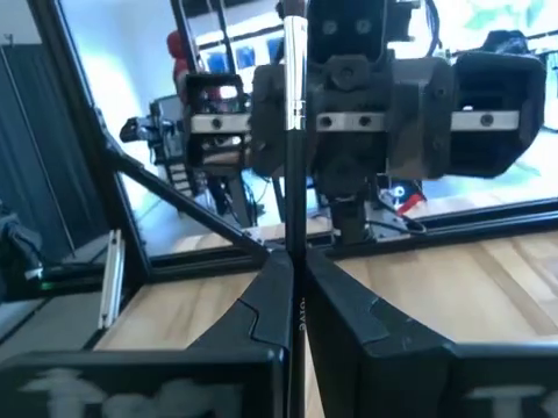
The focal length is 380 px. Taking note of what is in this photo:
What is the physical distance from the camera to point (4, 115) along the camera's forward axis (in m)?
2.75

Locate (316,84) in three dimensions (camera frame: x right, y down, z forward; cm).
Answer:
(2.1, -6.9, 21.0)

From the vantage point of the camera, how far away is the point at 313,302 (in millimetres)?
89

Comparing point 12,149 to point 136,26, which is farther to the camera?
point 136,26

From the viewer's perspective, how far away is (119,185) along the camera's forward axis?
0.59 m

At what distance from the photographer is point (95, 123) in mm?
550

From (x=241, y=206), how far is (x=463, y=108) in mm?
1589

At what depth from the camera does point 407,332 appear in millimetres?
63

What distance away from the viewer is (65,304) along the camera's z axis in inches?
25.18

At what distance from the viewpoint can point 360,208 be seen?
57.8cm

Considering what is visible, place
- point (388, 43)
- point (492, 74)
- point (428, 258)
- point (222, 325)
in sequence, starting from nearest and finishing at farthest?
point (222, 325), point (492, 74), point (388, 43), point (428, 258)

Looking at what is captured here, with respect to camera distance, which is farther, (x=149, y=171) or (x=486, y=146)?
(x=149, y=171)

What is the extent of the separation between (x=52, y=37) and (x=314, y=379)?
0.56m

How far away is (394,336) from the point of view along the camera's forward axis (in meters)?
0.06

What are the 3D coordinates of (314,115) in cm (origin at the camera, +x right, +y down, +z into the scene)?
(1.8, -4.9, 19.8)

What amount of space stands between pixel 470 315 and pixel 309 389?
19.6 cm

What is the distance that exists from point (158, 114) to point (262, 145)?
6.037ft
